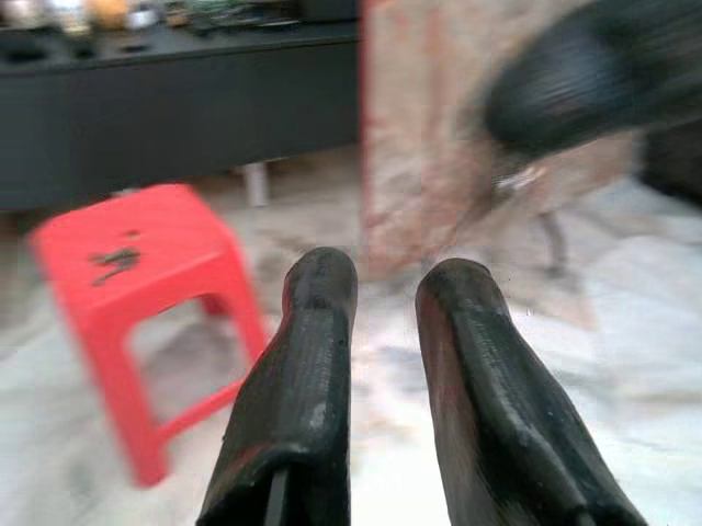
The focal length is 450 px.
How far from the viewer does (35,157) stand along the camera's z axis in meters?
1.042

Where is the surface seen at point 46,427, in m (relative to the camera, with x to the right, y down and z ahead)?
(-0.628, 0.340, 0.897)

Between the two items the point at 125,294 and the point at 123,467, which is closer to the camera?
the point at 125,294

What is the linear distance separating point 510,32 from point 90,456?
113.6 centimetres

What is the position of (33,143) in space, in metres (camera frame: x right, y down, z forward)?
(-0.746, -0.276, 1.022)

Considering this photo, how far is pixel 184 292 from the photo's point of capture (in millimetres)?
677

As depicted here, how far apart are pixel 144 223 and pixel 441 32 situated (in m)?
0.596

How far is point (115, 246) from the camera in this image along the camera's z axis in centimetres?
70.1

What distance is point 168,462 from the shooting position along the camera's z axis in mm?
853

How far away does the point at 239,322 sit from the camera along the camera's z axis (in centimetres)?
78.5

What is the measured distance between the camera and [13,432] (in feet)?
2.918

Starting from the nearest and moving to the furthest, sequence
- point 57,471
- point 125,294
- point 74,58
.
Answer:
point 125,294 < point 57,471 < point 74,58

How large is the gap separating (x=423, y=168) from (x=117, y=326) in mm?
590

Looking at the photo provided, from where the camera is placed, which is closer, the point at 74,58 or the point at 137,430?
the point at 137,430

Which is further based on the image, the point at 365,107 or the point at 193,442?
the point at 193,442

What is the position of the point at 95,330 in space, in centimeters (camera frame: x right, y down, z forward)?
(-36.2, 9.7, 61.5)

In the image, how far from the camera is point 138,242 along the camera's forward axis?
709 mm

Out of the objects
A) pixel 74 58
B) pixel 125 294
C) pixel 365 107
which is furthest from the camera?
pixel 74 58

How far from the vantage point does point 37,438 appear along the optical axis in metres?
0.882

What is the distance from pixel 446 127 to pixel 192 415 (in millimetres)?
718

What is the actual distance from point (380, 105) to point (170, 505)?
0.807 m

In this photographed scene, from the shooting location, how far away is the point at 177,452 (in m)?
0.872

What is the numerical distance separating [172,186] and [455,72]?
1.868ft
